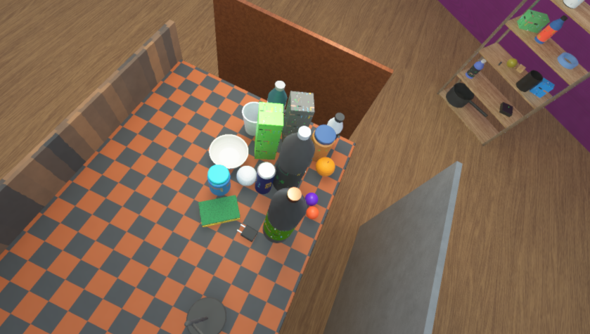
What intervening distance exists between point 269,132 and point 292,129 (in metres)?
0.139

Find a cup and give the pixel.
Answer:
[251, 115]

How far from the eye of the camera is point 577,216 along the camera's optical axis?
6.788ft

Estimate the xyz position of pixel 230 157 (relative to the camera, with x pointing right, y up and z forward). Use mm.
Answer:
(-214, 31, 986)

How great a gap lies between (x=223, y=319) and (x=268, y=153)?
1.613 ft

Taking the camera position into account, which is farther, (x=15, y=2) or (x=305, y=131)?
(x=15, y=2)

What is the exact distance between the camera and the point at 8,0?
1991 mm

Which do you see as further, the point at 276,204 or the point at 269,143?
the point at 269,143

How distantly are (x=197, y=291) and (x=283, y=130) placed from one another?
0.556 meters

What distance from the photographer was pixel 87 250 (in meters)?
0.801

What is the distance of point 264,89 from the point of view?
151.1 centimetres

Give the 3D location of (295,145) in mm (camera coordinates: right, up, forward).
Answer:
(-1, 53, 740)

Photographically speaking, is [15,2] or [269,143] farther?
[15,2]

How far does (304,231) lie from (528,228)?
5.999 ft

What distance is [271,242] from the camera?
89.7 centimetres

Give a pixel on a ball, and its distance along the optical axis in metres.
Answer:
(246, 176), 0.908 metres

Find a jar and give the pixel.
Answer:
[323, 141]

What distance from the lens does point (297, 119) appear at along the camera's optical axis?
92.4 cm

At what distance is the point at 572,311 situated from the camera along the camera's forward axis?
1.762 m

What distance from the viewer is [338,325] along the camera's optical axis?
132.3 cm
